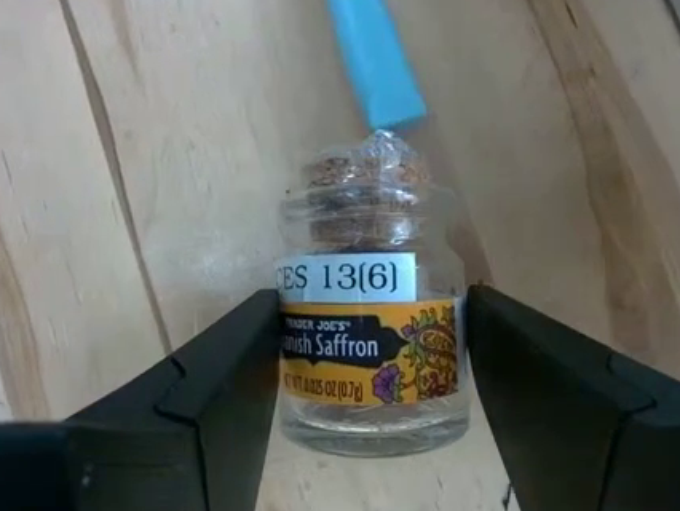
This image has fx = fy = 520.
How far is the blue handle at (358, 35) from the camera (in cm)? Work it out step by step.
Physical span ≈ 1.4 cm
Opposite edges: (338, 43), (393, 22)
Span in the image = √((393 − 338)² + (43 − 22)²) = 59 px
Depth = focal length × physical span ÷ span in the image = 520 × 1.4 ÷ 59 = 12.3 cm
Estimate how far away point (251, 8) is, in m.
0.127
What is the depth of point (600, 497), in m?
0.062
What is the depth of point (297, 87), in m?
0.127
